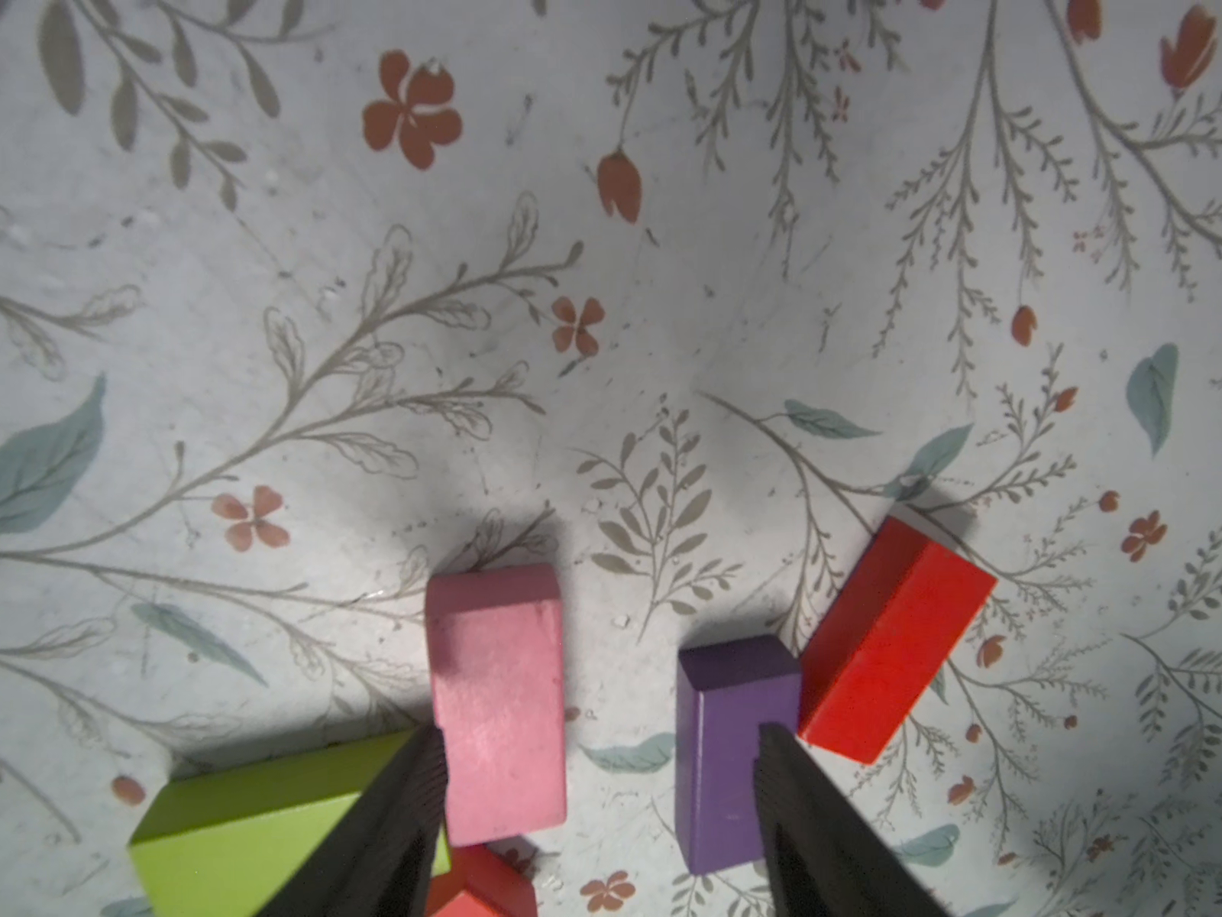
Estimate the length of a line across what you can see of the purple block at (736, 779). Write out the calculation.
Real size ≈ 6.1 cm
Endpoints: (735, 866), (740, 640)
Size in the image = √((740 − 735)² + (866 − 640)²) = 226 px
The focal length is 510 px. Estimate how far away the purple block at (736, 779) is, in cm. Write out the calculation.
Distance from the camera = focal length × real size / size in the image = 510 × 6.1 / 226 = 13.8 cm
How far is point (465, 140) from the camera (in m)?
0.09
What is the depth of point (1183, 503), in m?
0.16
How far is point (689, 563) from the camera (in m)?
0.13
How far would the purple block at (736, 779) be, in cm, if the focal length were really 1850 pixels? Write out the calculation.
Distance from the camera = focal length × real size / size in the image = 1850 × 6.1 / 226 = 49.9 cm
